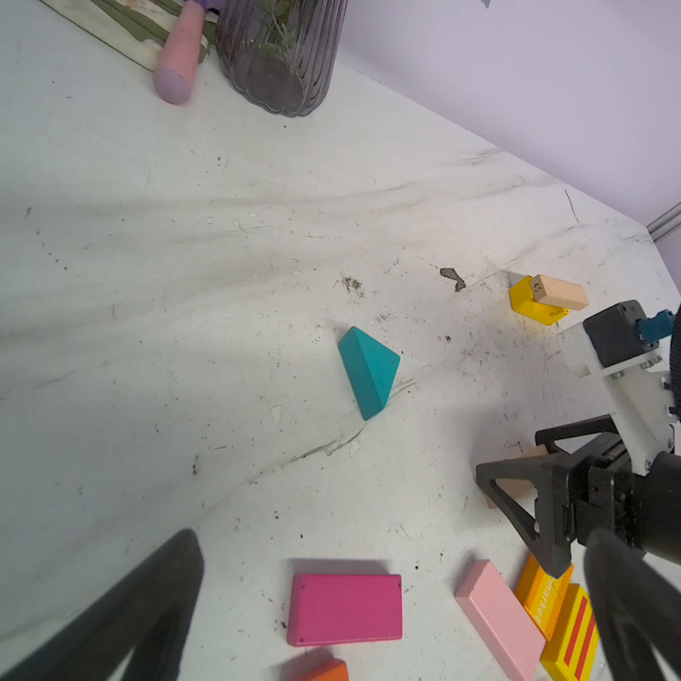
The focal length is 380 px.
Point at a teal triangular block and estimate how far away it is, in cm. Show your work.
Pixel: (370, 362)
Endpoints: (361, 331), (386, 403)
Size in pixels = √((386 - 361)² + (403 - 331)²) = 76 px
Real size ≈ 5.0 cm
Depth = focal length × real size / size in pixels = 380 × 5.0 / 76 = 25.0 cm
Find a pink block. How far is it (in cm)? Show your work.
Pixel: (344, 608)
Endpoints: (290, 610), (402, 610)
Size in pixels = 402 - 290 = 112 px
Real size ≈ 6.2 cm
Depth = focal length × real size / size in pixels = 380 × 6.2 / 112 = 21.0 cm
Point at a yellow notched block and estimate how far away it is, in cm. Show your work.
Pixel: (541, 592)
Endpoints: (516, 588), (561, 603)
Size in pixels = √((561 - 516)² + (603 - 588)²) = 47 px
Real size ≈ 3.3 cm
Depth = focal length × real size / size in pixels = 380 × 3.3 / 47 = 26.7 cm
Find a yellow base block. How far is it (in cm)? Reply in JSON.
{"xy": [567, 660], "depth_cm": 25.3}
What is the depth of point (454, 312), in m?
0.37
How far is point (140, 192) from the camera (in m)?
0.26
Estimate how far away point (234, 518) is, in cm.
20.7
